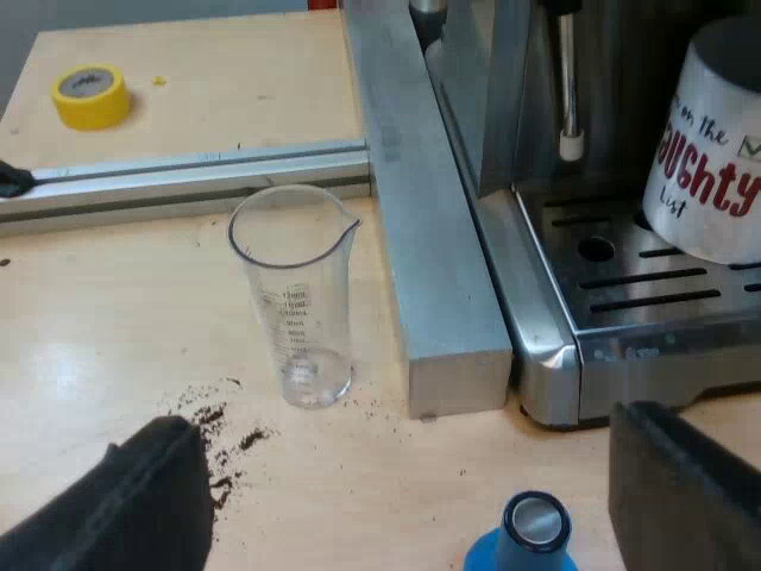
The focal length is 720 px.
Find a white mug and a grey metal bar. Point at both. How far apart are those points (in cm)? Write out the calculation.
White mug: at (714, 156), depth ≈ 33.3 cm
Grey metal bar: at (416, 190), depth ≈ 42.4 cm
Offset in the image plane ≈ 13.2 cm
Depth offset = 42.4 - 33.3 = 9.1 cm
Total distance = √(offset in the image plane² + depth offset²) = √(13.2² + 9.1²) = 16.0 cm
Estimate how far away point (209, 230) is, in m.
0.482
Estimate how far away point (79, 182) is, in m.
0.477
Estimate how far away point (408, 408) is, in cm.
37.2
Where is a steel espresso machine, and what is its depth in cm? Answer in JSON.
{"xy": [500, 107], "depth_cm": 38.1}
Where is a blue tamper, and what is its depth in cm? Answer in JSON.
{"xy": [533, 533], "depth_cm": 24.6}
